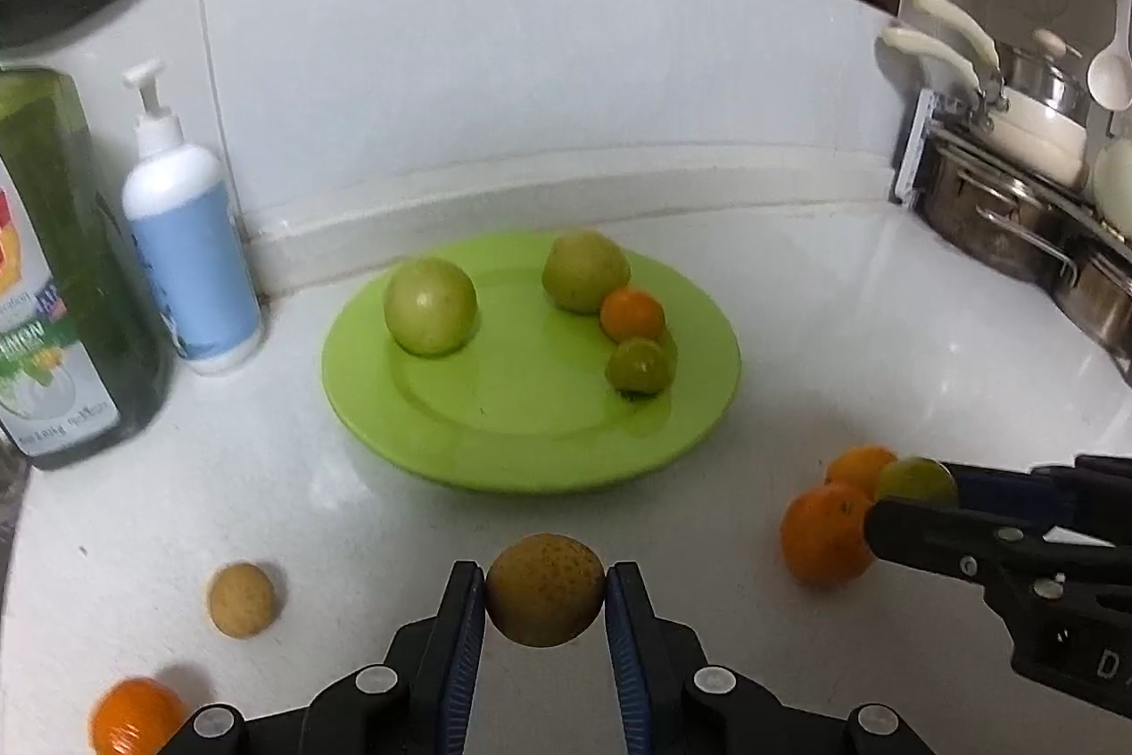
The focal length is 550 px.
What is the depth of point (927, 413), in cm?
27.9
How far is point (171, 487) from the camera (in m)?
0.231
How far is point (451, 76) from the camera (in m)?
0.313
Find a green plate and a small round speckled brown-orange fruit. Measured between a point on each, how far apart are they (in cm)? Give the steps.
Green plate: pixel (517, 410), depth ~ 26.4 cm
Small round speckled brown-orange fruit: pixel (548, 579), depth ~ 11.1 cm
Offset across the image ~ 4.5 cm
Depth offset = 26.4 - 11.1 = 15.3 cm
Distance = sqrt(offset across the image**2 + depth offset**2) = sqrt(4.5**2 + 15.3**2) = 15.9 cm
